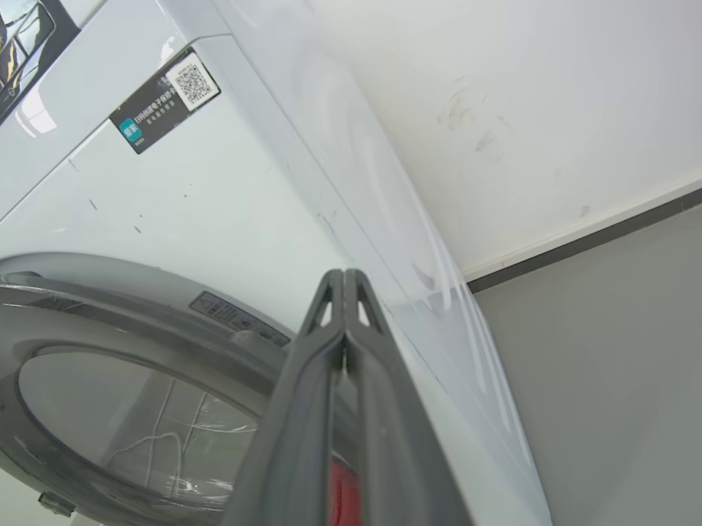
> Depth to pixel [561, 248], please. (Unit: inches) Don't use digits.
thirty-five inches
> Given pixel [291, 212] and pixel [608, 482], return the one closer to the camera.
pixel [291, 212]
> So how far away from us is pixel [458, 139] in this picture? (Unit: inches) Don't use digits.
thirty inches
> I want to know how far pixel [357, 212] is from the camera. (Unit: inches) Don't use digits.
eleven inches
> Which is closest to the camera between pixel [79, 174] and pixel [557, 82]?
pixel [79, 174]
> Any idea how far pixel [561, 248] is from pixel [357, 212]? (Unit: inches) Don't use digits.
thirty-one inches
